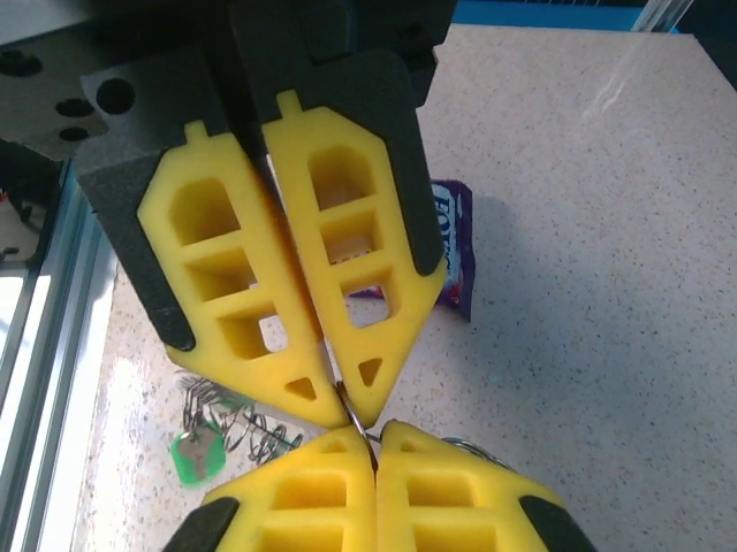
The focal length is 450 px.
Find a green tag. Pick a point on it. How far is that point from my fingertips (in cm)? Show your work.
Where the fingertips would meet: at (376, 447), depth ≈ 9.3 cm
Green tag: at (198, 451), depth ≈ 29.1 cm
Forward = object depth − fingertip depth = 29.1 − 9.3 = 19.8 cm
Right of the fingertips ≈ -11.3 cm
Down from the fingertips ≈ 7.6 cm
Distance = √(forward² + right² + down²) = √(19.8² + (-11.3)² + 7.6²) = 24.0 cm
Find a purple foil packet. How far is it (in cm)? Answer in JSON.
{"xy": [454, 198], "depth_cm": 39.2}
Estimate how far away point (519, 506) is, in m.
0.06
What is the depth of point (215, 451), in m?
0.29
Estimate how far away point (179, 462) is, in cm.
28.6
